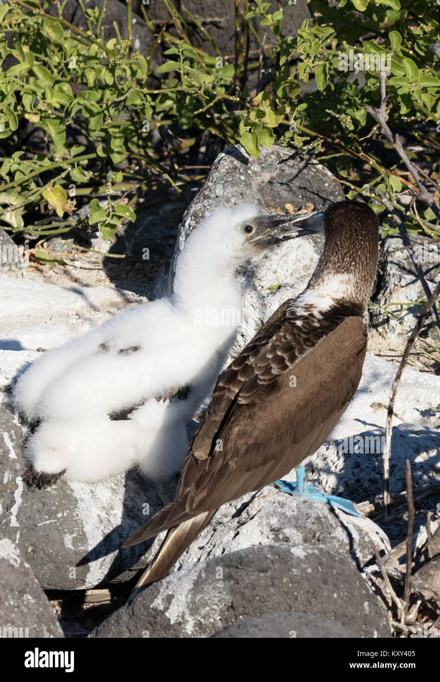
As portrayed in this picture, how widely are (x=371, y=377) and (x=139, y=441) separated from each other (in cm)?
195

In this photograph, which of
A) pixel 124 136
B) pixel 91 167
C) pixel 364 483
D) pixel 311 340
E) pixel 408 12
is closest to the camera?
pixel 311 340

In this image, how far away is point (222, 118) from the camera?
6.29m

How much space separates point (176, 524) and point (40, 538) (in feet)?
3.04

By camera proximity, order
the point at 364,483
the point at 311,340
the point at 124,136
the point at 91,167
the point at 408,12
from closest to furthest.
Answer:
the point at 311,340 < the point at 364,483 < the point at 408,12 < the point at 124,136 < the point at 91,167

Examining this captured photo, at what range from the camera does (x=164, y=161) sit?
7.12 m

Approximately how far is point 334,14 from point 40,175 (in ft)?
12.1

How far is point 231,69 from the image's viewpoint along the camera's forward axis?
5.44 metres

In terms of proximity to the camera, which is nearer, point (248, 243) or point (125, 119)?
point (248, 243)

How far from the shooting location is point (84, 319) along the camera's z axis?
547cm

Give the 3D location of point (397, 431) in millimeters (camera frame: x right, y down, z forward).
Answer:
(1052, 534, 4219)

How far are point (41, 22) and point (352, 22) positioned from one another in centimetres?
249

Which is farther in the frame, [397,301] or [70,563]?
[397,301]

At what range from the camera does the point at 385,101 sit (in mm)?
3709

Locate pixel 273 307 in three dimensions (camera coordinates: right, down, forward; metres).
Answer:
(0.39, -0.25, 5.25)

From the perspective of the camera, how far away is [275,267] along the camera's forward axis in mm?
5348

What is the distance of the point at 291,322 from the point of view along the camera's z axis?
11.3 ft

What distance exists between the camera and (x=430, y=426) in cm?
454

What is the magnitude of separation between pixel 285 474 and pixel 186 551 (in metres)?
0.64

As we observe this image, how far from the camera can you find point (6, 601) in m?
2.56

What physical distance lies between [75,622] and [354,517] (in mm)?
1463

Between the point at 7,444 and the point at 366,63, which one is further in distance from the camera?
the point at 366,63
